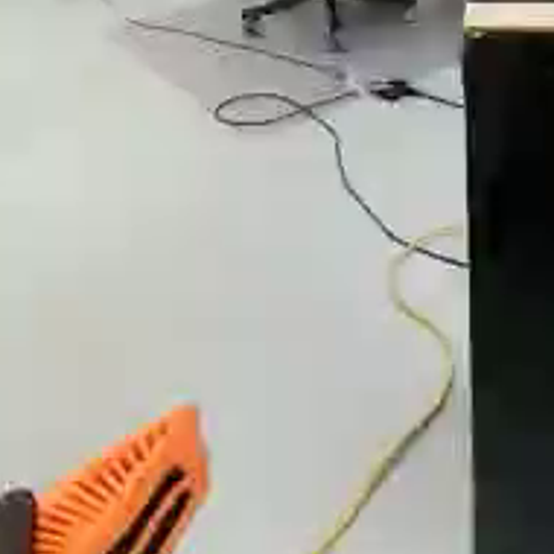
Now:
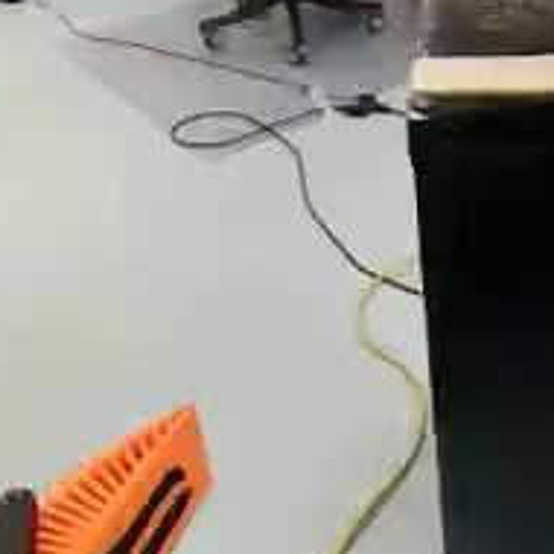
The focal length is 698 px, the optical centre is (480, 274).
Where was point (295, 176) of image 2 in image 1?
[332, 153]
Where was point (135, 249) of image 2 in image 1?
[183, 215]
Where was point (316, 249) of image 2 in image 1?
[351, 219]
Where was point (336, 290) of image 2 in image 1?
[370, 256]
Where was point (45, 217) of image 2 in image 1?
[99, 185]
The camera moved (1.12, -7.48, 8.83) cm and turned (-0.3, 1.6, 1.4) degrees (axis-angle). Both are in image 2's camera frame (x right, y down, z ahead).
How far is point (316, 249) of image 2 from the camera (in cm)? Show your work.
Same point in image 1: (351, 219)
Lens distortion: small
Corrected for the turn = (351, 219) rotated by (0.3, -1.6, -1.4) degrees = (329, 218)
Disparity in y = 218 − 249 = -31 px
Pixels from centre = 218 − 274 = -56 px
Depth = (focal length × move down − pixels from centre × move ahead) / disparity = (698 × (-7.48) − (-56) × 8.83) / (-31) = (-5221.04 − (-494.48)) / (-31) = -4726.56 / (-31) = 152.5 cm
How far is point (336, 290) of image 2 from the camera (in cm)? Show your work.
Same point in image 1: (370, 256)
Lens distortion: small
Corrected for the turn = (370, 256) rotated by (0.3, -1.6, -1.4) degrees = (349, 255)
Disparity in y = 255 − 290 = -35 px
Pixels from centre = 255 − 274 = -19 px
Depth = (focal length × move down − pixels from centre × move ahead) / disparity = (698 × (-7.48) − (-19) × 8.83) / (-35) = (-5221.04 − (-167.77)) / (-35) = -5053.27 / (-35) = 144.4 cm
